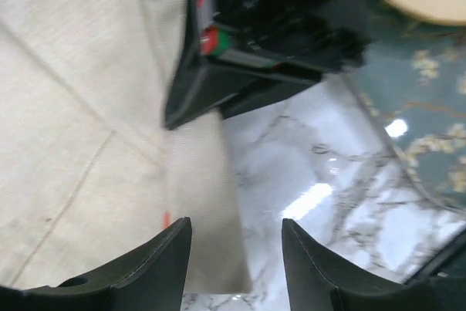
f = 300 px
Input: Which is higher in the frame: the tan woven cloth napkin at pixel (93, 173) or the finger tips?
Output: The tan woven cloth napkin at pixel (93, 173).
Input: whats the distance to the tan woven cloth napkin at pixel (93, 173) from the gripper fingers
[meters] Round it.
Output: 0.11 meters.
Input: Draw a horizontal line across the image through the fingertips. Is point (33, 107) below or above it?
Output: Above.
